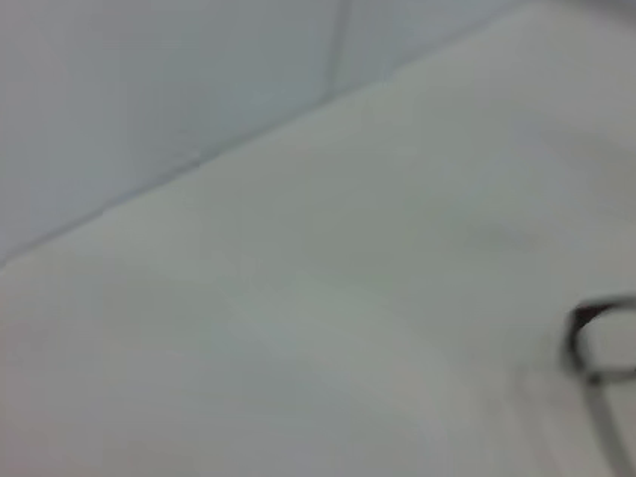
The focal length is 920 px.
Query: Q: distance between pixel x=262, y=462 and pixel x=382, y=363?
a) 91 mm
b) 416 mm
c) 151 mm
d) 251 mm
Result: a)
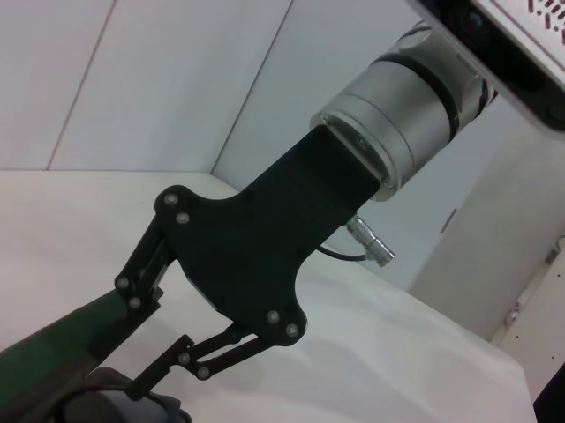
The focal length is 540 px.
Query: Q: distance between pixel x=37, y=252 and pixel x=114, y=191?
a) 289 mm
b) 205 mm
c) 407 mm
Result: b)
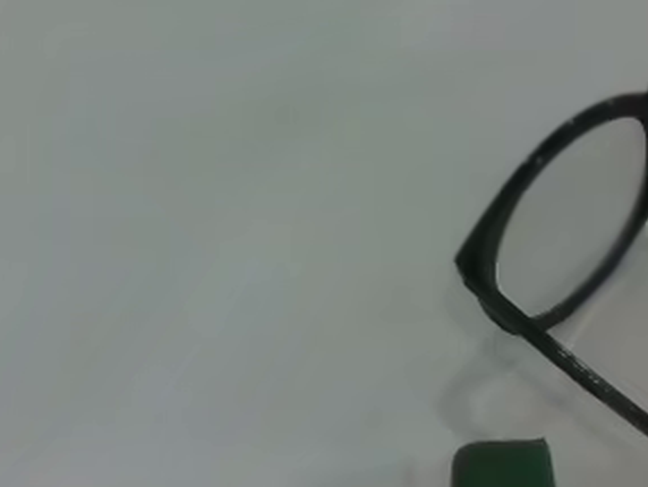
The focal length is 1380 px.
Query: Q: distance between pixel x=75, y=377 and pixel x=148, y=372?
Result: 22 mm.
